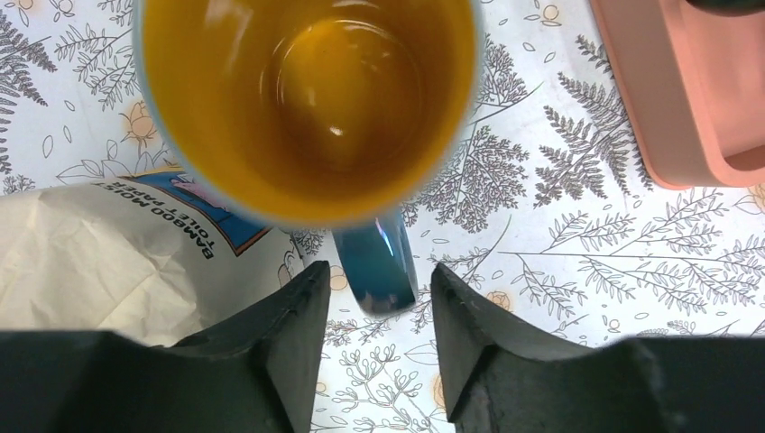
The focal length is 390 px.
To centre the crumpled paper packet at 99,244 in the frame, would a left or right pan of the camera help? Left.
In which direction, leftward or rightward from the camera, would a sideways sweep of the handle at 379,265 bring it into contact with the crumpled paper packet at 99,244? Leftward.
